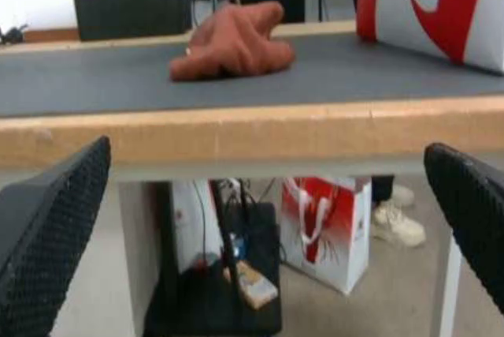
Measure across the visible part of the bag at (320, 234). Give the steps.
True span ≈ 31.8 cm
Opposite edges: (280, 233), (368, 237)
Span in the image = √((368 − 280)² + (237 − 233)²) = 88 px
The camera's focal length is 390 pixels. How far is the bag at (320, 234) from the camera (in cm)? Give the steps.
Distance from the camera = focal length × true span / span in the image = 390 × 31.8 / 88 = 140.9 cm
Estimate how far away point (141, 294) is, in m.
1.154
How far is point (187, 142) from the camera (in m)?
0.261
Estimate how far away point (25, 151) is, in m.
0.271
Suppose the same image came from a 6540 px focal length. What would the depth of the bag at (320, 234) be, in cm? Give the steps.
Distance from the camera = focal length × true span / span in the image = 6540 × 31.8 / 88 = 2363.3 cm
